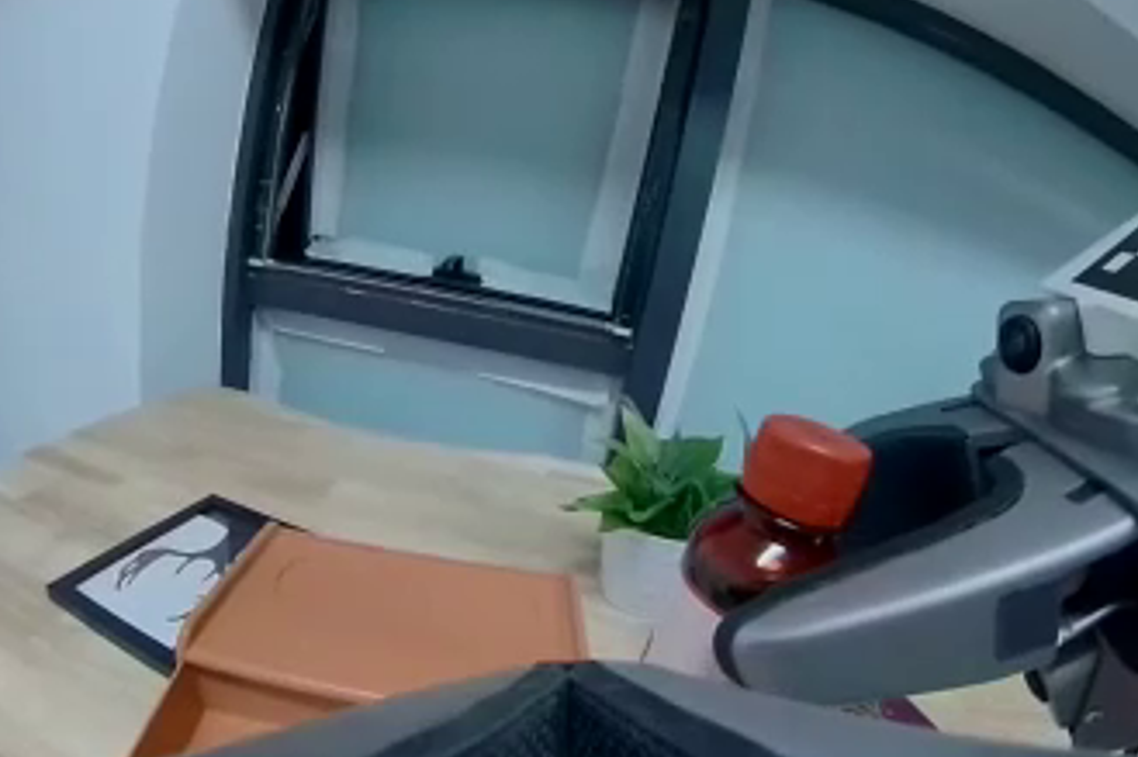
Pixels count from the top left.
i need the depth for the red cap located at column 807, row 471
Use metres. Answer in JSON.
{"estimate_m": 0.119}
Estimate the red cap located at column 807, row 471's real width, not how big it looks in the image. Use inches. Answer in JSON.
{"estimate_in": 1.2}
